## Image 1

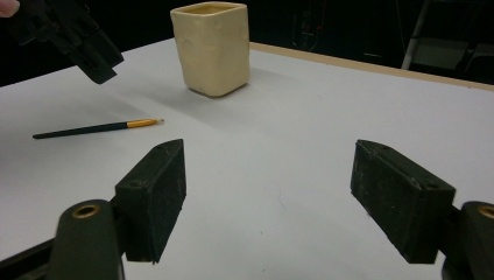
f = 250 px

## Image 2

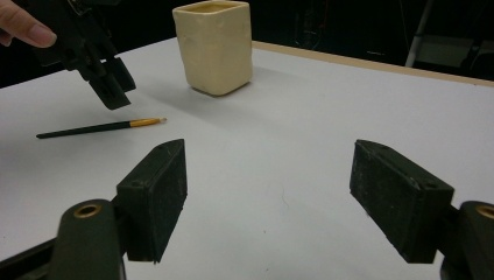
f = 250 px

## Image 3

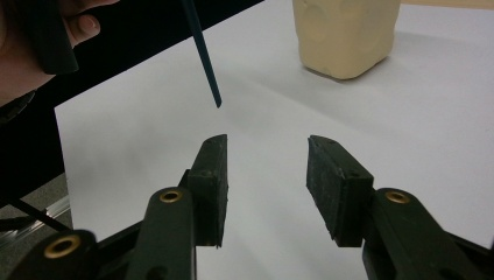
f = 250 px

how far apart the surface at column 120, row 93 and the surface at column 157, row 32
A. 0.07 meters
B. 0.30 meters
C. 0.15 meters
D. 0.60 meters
D
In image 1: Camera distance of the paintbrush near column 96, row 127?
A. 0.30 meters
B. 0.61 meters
A
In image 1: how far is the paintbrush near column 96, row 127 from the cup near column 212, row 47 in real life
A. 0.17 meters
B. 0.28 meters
A
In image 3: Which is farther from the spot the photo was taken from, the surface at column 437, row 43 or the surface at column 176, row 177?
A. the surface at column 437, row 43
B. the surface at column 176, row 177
A
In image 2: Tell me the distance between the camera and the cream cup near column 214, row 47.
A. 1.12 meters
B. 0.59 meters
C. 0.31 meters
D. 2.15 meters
C
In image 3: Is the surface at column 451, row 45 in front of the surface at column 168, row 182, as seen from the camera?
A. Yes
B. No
B
